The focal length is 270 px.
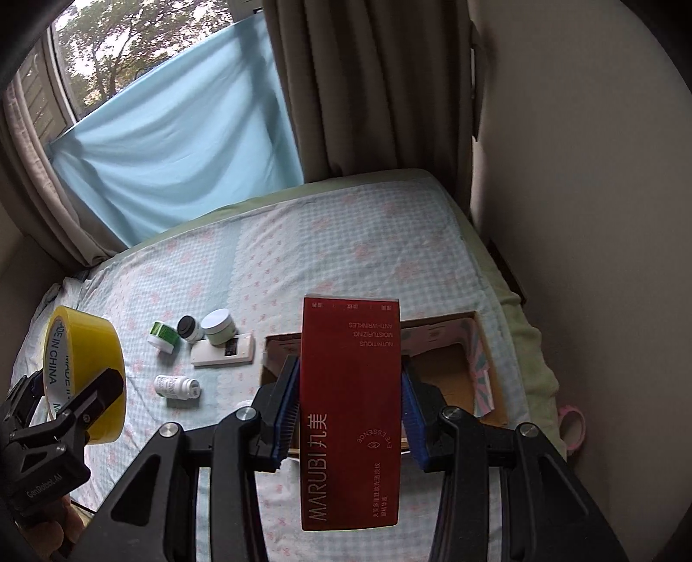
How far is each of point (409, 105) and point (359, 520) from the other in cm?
87.7

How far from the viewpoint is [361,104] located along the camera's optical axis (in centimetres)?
62.2

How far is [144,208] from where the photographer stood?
3.061ft

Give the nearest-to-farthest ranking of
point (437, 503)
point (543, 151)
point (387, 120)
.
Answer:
point (437, 503), point (543, 151), point (387, 120)

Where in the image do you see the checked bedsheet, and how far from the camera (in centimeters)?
(346, 242), 59.9 centimeters

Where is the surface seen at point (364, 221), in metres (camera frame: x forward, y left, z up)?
(0.626, -0.043, 0.178)

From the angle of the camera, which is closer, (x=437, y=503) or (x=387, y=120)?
(x=437, y=503)

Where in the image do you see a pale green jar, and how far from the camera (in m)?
[219,327], 0.472 m

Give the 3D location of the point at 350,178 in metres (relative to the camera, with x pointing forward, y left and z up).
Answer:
(0.758, -0.014, 0.357)

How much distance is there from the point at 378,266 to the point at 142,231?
123.5 cm

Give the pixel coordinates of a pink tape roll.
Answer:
(571, 426)

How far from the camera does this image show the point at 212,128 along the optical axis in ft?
2.449

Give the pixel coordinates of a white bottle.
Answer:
[177,387]

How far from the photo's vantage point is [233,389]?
1.480 feet

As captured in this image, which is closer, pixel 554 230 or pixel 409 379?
pixel 409 379

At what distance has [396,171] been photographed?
759 millimetres

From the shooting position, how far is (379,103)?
2.023 ft

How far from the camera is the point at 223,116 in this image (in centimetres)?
72.1

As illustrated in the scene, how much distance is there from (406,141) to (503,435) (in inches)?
34.12

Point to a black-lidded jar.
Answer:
[189,329]

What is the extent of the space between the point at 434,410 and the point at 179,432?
3.21 inches

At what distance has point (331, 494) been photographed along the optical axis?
8.1 cm

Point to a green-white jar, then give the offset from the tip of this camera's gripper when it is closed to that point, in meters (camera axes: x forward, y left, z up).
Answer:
(162,335), offset (0.355, 0.410, -0.053)
